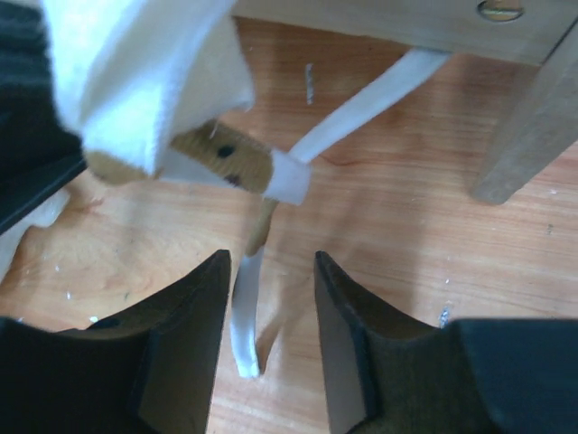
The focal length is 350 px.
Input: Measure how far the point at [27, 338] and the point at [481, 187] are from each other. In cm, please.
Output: Around 15.5 cm.
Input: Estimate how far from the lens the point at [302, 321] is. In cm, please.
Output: It's 17.1 cm away.
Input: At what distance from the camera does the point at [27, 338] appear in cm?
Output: 3.5 cm from the camera.
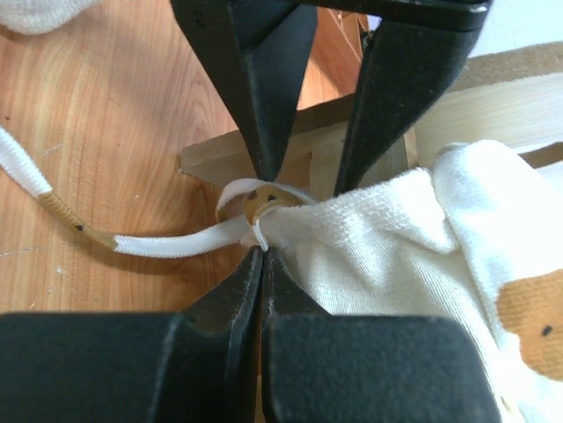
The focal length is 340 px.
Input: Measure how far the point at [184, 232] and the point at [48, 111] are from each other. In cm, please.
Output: Around 8.5 cm.
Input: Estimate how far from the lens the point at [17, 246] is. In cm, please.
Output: It's 11.8 cm away.
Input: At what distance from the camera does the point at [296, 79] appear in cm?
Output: 14.0 cm from the camera.
